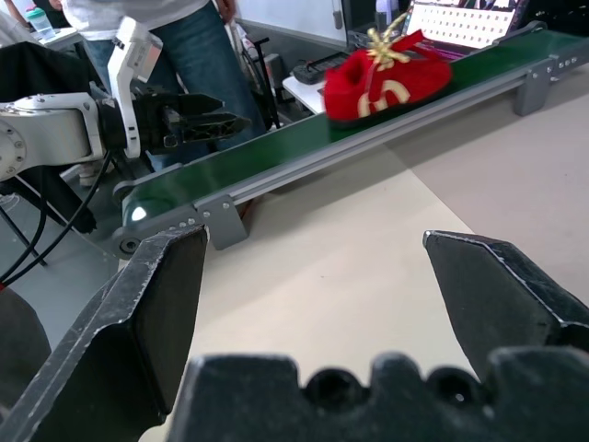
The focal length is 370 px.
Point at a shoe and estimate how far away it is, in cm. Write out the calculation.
Position in the image: (379, 80)
Edges: (323, 100), (432, 50)
Apparent size = √((432 - 323)² + (100 - 50)²) = 120 px
Actual size ≈ 14.4 cm
Distance = focal length · actual size / apparent size = 370 · 14.4 / 120 = 44.4 cm
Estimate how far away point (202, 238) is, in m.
0.10
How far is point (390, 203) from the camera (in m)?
0.40
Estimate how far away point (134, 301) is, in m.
0.06
